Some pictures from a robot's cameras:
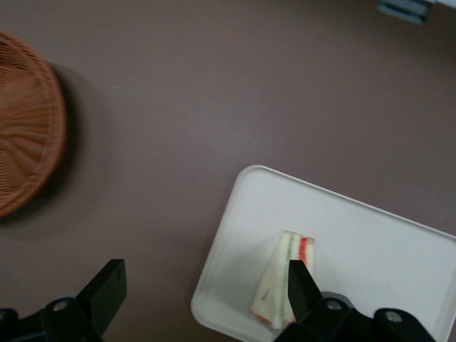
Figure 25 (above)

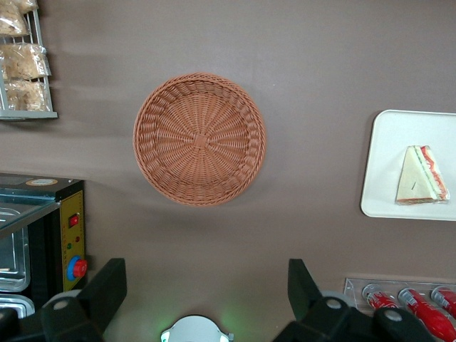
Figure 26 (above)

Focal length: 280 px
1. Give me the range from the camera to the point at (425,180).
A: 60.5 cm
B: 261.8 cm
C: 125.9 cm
A
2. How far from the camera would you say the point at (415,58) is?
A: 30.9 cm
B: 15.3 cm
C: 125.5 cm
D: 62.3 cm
D
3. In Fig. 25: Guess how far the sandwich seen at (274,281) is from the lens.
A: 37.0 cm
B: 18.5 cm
A
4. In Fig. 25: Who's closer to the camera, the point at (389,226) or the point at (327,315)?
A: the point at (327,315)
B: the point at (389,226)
A
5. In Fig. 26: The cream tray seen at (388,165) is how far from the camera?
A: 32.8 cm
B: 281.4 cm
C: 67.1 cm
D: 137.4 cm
C
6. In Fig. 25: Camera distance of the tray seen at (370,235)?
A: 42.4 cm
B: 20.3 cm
A
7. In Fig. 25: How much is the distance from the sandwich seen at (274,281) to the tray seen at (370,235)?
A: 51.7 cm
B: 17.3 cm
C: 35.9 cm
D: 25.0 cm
B
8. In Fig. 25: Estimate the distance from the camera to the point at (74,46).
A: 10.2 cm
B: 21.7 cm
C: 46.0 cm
C
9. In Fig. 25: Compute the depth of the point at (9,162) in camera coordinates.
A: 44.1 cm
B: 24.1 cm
A
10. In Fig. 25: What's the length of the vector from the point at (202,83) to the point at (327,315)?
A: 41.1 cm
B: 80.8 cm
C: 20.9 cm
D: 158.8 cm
A
